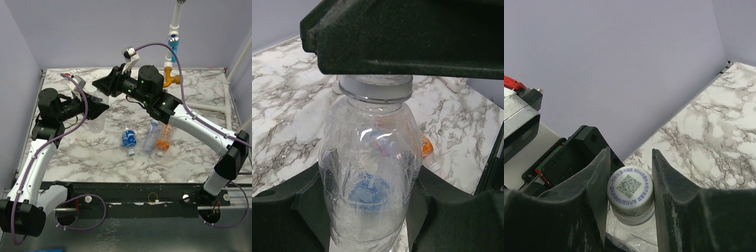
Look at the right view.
In this image, the depth of the white cap at (630, 192) is roughly 5in.
